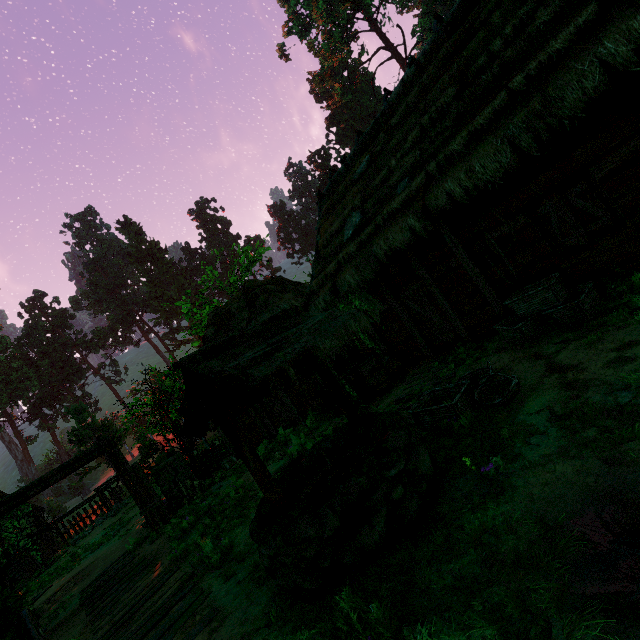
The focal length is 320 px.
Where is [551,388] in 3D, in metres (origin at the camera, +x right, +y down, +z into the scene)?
(3.14, 0.93, 4.34)

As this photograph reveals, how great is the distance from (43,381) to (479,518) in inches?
2179

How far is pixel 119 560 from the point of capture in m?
10.2

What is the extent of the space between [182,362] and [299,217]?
197ft

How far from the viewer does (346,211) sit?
11.3 m

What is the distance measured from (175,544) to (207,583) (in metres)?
2.64

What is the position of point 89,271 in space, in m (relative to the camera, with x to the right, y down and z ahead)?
(-38.58, -8.12, 53.56)

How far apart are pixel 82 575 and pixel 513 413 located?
15.6 metres

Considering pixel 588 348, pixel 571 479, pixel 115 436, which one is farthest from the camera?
pixel 115 436

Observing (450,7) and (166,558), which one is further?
(450,7)

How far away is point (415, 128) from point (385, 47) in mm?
41919

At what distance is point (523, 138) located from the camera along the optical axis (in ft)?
18.6

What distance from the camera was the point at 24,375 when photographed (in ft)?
146

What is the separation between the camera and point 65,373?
43.5m

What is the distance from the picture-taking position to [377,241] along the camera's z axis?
8922 mm

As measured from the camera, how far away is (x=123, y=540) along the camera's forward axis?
12773 mm

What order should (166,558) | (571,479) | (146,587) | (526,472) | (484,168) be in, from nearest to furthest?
(571,479), (526,472), (484,168), (146,587), (166,558)

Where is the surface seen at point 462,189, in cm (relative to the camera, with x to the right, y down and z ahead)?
(299, -274, 671)

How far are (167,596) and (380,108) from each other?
187 ft

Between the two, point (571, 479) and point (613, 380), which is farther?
point (613, 380)

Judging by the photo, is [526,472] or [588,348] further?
[588,348]

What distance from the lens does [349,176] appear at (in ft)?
40.0

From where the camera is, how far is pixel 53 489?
49.6m
